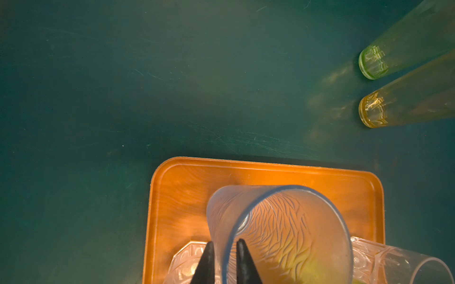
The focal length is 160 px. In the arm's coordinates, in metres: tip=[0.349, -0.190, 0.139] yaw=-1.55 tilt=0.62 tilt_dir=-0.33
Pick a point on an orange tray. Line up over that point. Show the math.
Orange tray: at (187, 179)
Going straight down, the gripper lands at: (222, 249)
Error right in the picture ≈ -0.018 m
Error up in the picture ≈ 0.035 m
Picture right, in the arm's axes = (cos(yaw), sin(yaw)) = (cos(-1.55), sin(-1.55)) = (0.021, -1.000)
Picture up, in the arm's axes = (-sin(yaw), cos(yaw)) = (1.000, 0.021)
Move = error right * picture right + error up * picture up = -0.018 * (0.021, -1.000) + 0.035 * (1.000, 0.021) = (0.035, 0.019) m
New position = tip + move = (0.349, -0.190) + (0.035, 0.019) = (0.384, -0.171) m
Distance to move = sqrt(0.035^2 + 0.019^2) = 0.040 m
Lined up to begin with (within 0.02 m)? 0.040 >= 0.02, so no
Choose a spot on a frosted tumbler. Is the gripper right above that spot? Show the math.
Frosted tumbler: at (384, 263)
Going straight down, the gripper lands at: (222, 249)
Error right in the picture ≈ 0.238 m
Error up in the picture ≈ -0.067 m
Picture right, in the arm's axes = (cos(yaw), sin(yaw)) = (cos(-1.55), sin(-1.55)) = (0.021, -1.000)
Picture up, in the arm's axes = (-sin(yaw), cos(yaw)) = (1.000, 0.021)
Move = error right * picture right + error up * picture up = 0.238 * (0.021, -1.000) + (-0.067) * (1.000, 0.021) = (-0.062, -0.239) m
New position = tip + move = (0.349, -0.190) + (-0.062, -0.239) = (0.287, -0.429) m
Distance to move = sqrt((-0.062)^2 + (-0.239)^2) = 0.247 m
Lined up (within 0.02 m)? 0.247 >= 0.02, so no
